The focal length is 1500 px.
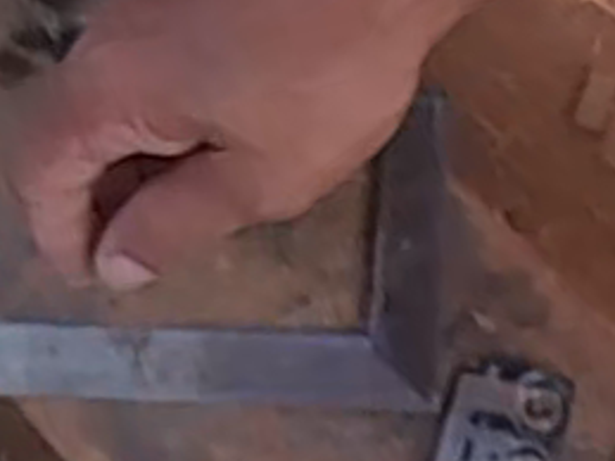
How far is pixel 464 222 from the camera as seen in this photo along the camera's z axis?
1.886 ft

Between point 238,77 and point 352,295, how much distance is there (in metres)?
0.183

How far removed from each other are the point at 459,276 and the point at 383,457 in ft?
0.242

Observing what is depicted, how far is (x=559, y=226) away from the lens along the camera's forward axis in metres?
1.246

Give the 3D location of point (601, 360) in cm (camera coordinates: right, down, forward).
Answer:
(10.9, 4.8, 55.2)

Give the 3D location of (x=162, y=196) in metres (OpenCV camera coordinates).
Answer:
(-0.041, -0.010, 0.429)

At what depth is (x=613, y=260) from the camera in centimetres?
124.2

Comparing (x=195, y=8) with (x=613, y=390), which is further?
(x=613, y=390)

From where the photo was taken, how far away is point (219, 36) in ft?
1.363

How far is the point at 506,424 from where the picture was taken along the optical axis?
1.775 ft

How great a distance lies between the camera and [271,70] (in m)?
0.403

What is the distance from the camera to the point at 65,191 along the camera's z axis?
44.6 cm

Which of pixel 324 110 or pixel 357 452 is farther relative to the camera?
pixel 357 452

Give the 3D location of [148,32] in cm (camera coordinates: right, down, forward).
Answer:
(-4.4, -5.5, 41.9)

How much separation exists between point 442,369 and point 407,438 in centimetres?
2.9

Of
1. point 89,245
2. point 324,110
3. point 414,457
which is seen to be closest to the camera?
point 324,110

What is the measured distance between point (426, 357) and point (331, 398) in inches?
1.51

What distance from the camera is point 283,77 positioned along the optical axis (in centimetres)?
40.2

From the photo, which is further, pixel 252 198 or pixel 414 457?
pixel 414 457

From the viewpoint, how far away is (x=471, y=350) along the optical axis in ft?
1.827

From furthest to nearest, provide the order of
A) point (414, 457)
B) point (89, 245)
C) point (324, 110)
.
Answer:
1. point (414, 457)
2. point (89, 245)
3. point (324, 110)

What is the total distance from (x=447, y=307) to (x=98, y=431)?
0.138 metres

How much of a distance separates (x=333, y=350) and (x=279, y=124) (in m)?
0.175
